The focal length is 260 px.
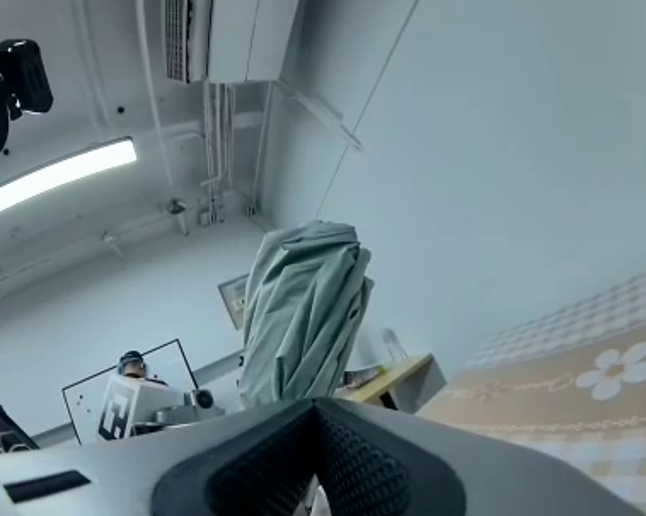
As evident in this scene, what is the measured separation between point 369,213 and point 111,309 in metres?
2.721

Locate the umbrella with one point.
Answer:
[304,309]

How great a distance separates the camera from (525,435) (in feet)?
1.179

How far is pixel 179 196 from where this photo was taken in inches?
99.25

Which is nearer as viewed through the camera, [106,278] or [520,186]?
[520,186]

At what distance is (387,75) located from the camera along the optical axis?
1.175m

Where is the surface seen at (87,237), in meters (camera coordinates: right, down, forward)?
(-2.412, -0.238, 2.081)

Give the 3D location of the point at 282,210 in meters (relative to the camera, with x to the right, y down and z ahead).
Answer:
(-0.459, -0.541, 2.854)

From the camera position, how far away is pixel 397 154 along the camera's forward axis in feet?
4.346

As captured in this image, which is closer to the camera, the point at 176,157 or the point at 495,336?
the point at 495,336

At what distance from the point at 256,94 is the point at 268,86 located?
429 millimetres

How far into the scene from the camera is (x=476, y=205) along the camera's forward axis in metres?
1.048

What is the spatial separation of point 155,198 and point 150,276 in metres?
0.869

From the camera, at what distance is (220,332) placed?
99.32 inches

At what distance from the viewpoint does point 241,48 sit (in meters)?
1.334

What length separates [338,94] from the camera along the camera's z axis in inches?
60.17

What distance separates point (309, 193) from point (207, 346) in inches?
72.29

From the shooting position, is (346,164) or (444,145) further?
(346,164)
